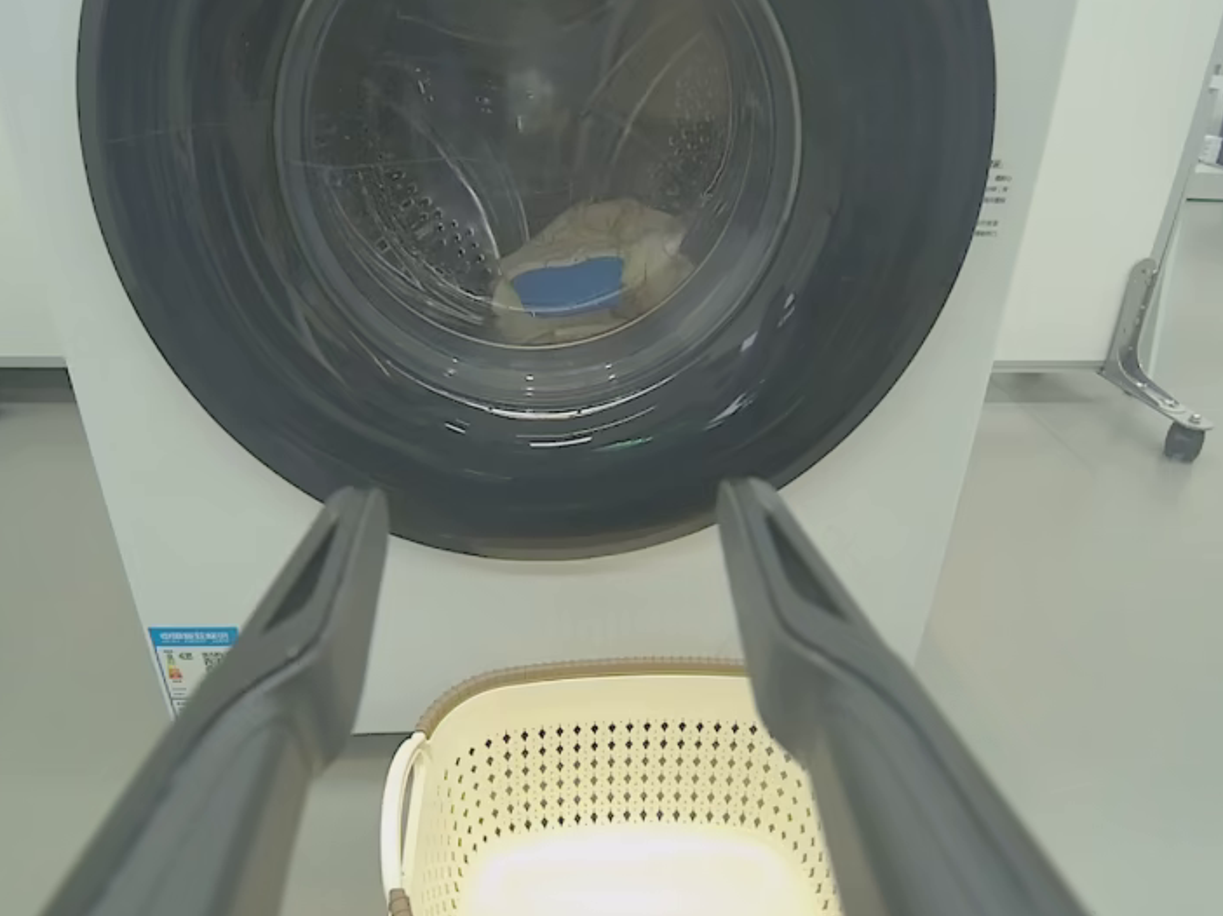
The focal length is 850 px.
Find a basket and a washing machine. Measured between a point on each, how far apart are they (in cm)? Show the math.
Basket: pixel (600, 828), depth ≈ 59.4 cm
Washing machine: pixel (523, 47), depth ≈ 48.4 cm
Difference in the image plane ≈ 50.4 cm
Depth difference = 59.4 - 48.4 = 11.0 cm
Distance = sqrt(difference in the image plane^2 + depth difference^2) = sqrt(50.4^2 + 11.0^2) = 51.6 cm
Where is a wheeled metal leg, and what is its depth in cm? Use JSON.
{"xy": [1128, 370], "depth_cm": 123.3}
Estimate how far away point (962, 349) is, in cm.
52.6
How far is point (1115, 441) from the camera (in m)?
1.181
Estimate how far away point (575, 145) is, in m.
0.523
